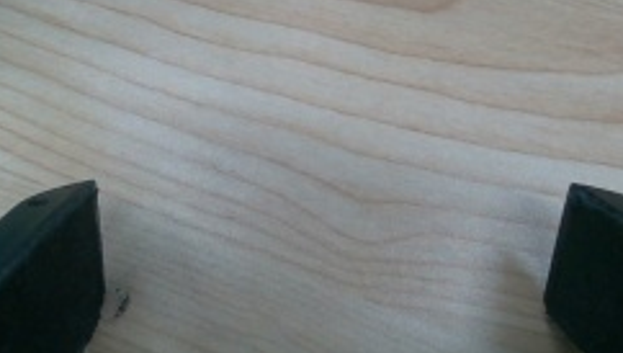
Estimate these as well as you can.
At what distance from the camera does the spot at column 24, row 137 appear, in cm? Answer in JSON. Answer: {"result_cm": 11.5}
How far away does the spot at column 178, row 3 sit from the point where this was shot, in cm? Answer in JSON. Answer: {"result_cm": 13.5}
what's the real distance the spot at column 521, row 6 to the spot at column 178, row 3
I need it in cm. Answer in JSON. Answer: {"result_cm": 8.3}
